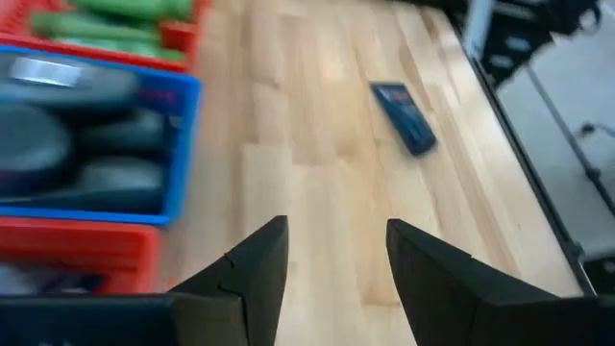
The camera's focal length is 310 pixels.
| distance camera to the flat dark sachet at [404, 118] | 320 mm. |
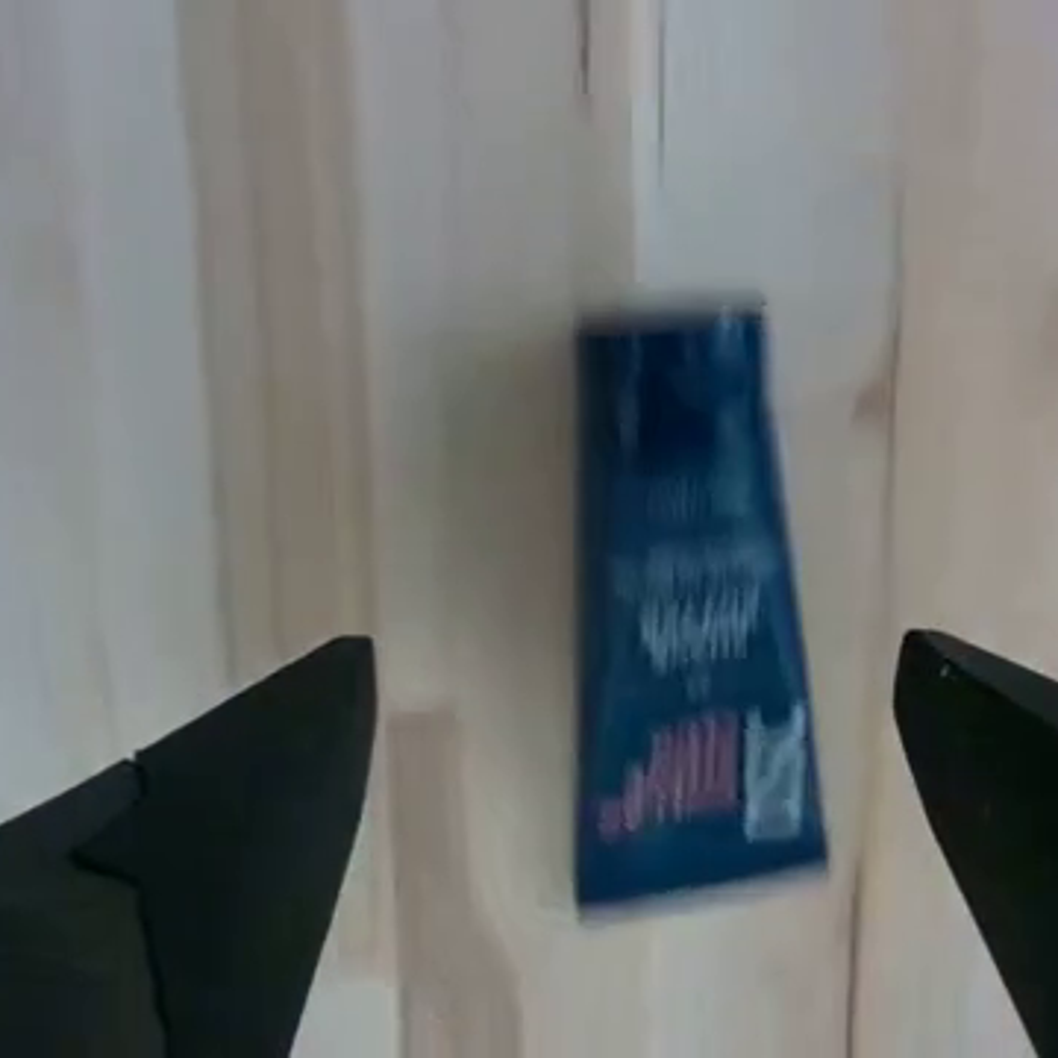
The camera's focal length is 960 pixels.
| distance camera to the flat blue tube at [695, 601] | 141 mm. |
